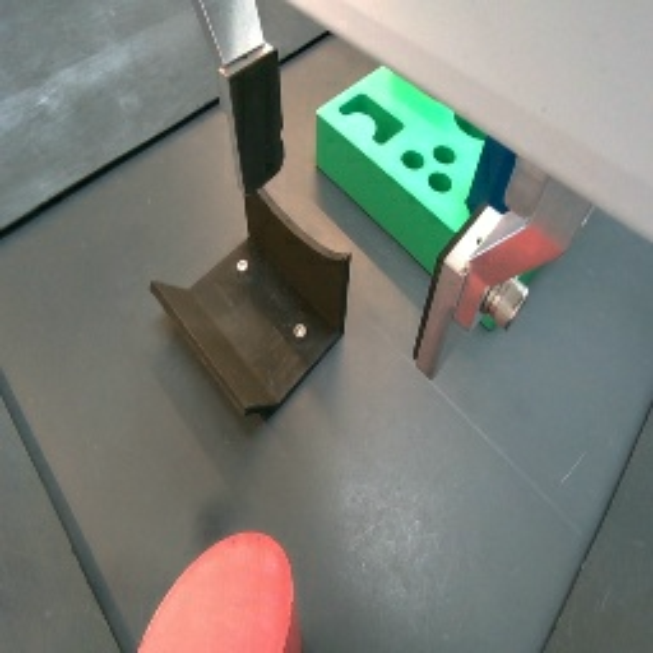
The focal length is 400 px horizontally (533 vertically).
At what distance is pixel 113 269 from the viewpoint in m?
0.37

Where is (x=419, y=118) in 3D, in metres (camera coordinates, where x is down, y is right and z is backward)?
(-0.157, 0.101, -0.399)

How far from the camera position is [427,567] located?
26.4 centimetres

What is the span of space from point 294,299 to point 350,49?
34.4 centimetres

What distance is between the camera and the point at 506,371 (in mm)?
330

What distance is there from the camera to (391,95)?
41.6 centimetres

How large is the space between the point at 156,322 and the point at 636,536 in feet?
1.22

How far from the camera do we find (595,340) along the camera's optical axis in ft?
1.13

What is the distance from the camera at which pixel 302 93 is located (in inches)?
19.80

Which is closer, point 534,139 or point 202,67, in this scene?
point 534,139

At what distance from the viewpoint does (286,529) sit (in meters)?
0.27

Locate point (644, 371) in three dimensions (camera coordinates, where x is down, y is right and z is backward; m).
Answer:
(0.028, 0.274, -0.332)

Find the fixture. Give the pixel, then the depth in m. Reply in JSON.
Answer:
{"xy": [256, 320], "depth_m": 0.340}

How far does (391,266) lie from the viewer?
37.9cm

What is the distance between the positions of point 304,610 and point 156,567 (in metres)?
0.10

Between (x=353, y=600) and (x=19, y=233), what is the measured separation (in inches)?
15.77

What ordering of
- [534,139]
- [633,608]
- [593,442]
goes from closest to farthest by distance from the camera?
[534,139]
[633,608]
[593,442]

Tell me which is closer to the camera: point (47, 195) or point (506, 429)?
point (506, 429)
